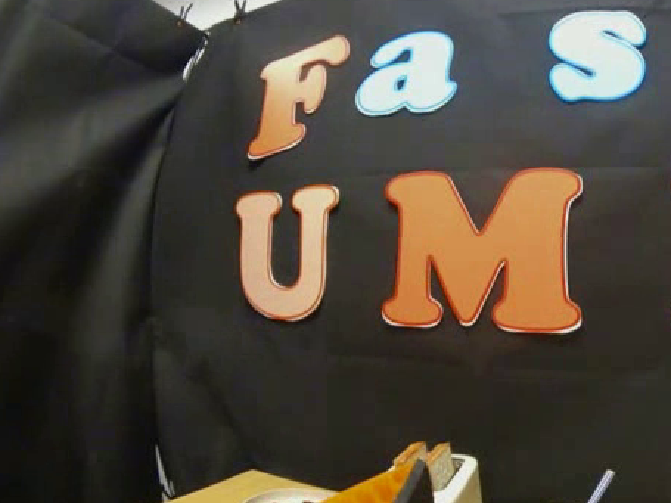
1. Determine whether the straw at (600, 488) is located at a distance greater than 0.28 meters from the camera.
yes
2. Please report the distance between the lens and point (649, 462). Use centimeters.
It's roughly 53.0 centimeters from the lens.
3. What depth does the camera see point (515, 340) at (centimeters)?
The camera is 67.1 centimeters from point (515, 340).
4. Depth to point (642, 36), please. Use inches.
About 25.6 inches from the camera.
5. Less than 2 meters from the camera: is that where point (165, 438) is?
yes
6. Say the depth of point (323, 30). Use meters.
1.074 meters, roughly.
